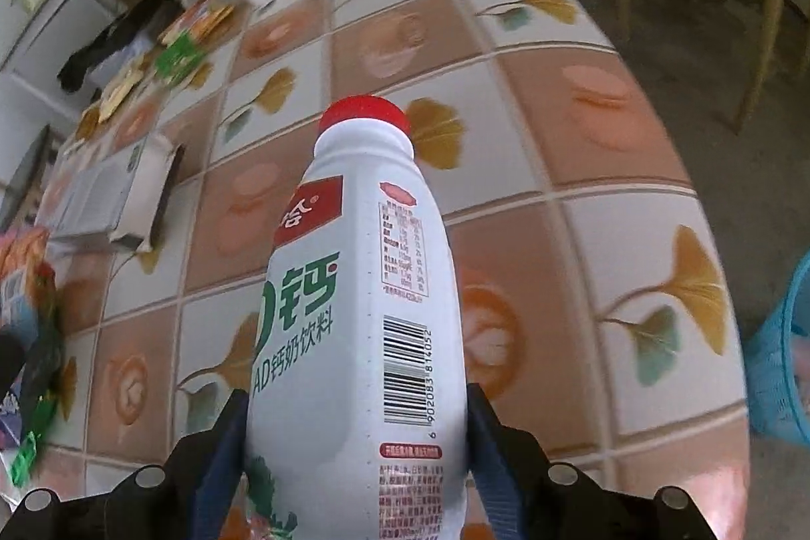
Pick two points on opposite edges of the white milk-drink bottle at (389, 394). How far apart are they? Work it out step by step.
Actual size: about 5.6 cm
Edges: (250, 386), (467, 399)
Apparent size = sqrt((467 - 250)^2 + (399 - 386)^2) = 217 px
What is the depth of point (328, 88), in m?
0.23
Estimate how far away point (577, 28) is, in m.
0.18
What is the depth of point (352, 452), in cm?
8.5
